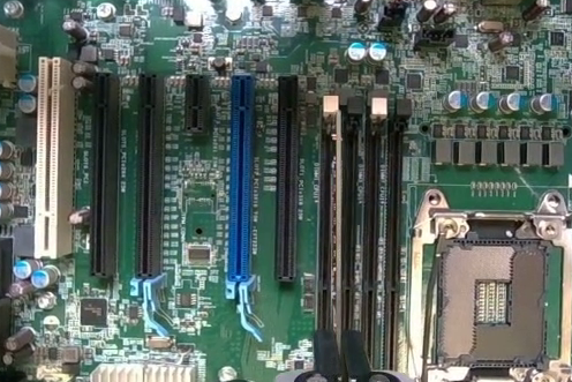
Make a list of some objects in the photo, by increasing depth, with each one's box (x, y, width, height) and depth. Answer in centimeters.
1. white PCI slot: [35, 57, 40, 202], 19.1 cm
2. black expansion slot: [382, 98, 31, 270], 19.5 cm
3. cylindrical capacitor: [62, 20, 26, 23], 19.5 cm
4. black expansion slot: [90, 74, 31, 204], 19.6 cm
5. cylindrical capacitor: [432, 2, 25, 22], 19.7 cm
6. cylindrical capacitor: [13, 259, 30, 21], 19.8 cm
7. cylindrical capacitor: [31, 265, 29, 25], 19.8 cm
8. cylindrical capacitor: [487, 31, 27, 22], 19.8 cm
9. cylindrical capacitor: [3, 327, 33, 25], 19.9 cm
10. cylindrical capacitor: [498, 92, 24, 22], 20.1 cm
11. cylindrical capacitor: [530, 93, 25, 22], 20.2 cm
12. black expansion slot: [135, 74, 29, 203], 20.3 cm
13. black expansion slot: [274, 76, 26, 207], 20.4 cm

